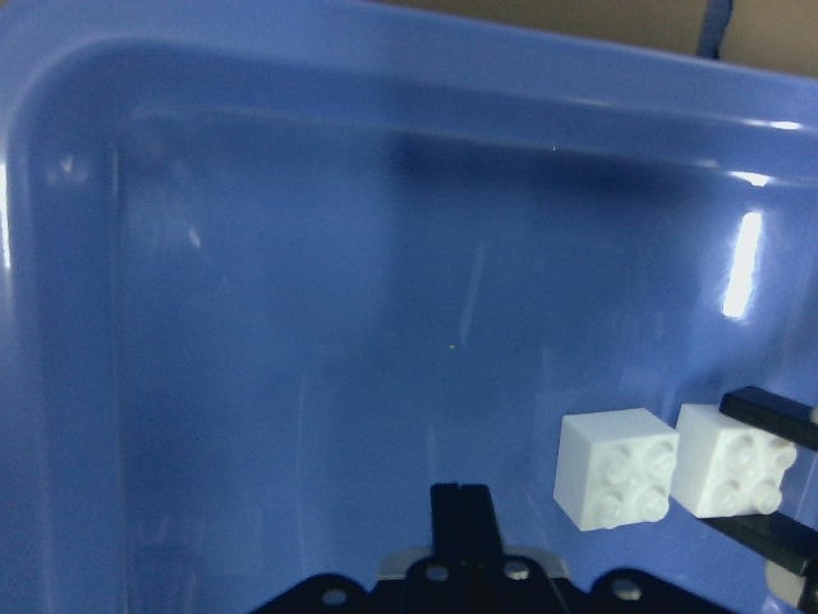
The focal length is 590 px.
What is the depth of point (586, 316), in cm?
19.2
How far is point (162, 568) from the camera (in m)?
0.178
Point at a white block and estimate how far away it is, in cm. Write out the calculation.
Location: (617, 454)
Edge pixels: (610, 527), (621, 411)
Apparent size = sqrt((621 - 610)^2 + (527 - 411)^2) = 117 px
Real size: about 3.8 cm
Distance from the camera = focal length * real size / apparent size = 590 * 3.8 / 117 = 19.2 cm
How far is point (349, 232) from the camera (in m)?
0.164
